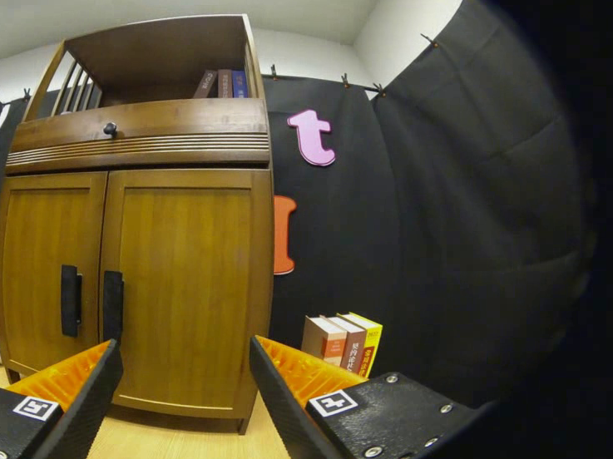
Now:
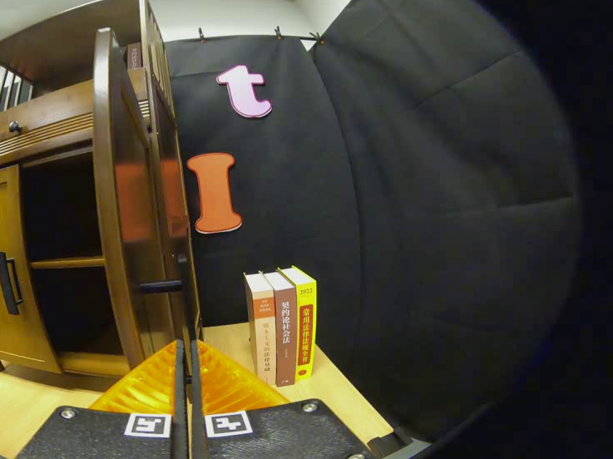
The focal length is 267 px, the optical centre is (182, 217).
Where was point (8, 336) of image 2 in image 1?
[45, 353]
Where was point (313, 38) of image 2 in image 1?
[376, 90]
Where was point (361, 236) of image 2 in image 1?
[399, 289]
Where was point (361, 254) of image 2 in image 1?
[396, 306]
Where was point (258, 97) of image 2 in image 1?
[324, 145]
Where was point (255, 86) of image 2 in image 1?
[322, 134]
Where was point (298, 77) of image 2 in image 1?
[361, 129]
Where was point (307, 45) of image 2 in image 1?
[370, 96]
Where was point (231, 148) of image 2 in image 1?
[294, 193]
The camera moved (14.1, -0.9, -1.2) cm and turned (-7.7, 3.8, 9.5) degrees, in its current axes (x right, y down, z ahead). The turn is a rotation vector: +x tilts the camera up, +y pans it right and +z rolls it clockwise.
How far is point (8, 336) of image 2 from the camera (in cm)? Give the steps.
In image 1: (45, 353)
Lens distortion: too large to triangulate
Depth by eye ~ 46.0 cm
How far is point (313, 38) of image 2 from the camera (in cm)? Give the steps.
In image 1: (376, 90)
Lens distortion: too large to triangulate
Depth by eye ~ 88.8 cm
